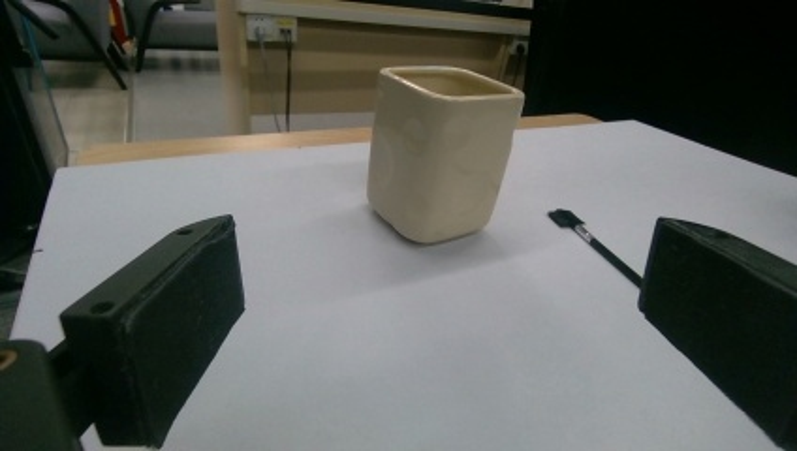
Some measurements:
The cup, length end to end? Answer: 13.6 cm
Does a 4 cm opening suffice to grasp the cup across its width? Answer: nope
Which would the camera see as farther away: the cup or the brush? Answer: the brush
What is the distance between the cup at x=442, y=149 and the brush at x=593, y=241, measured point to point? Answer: 16.6 cm
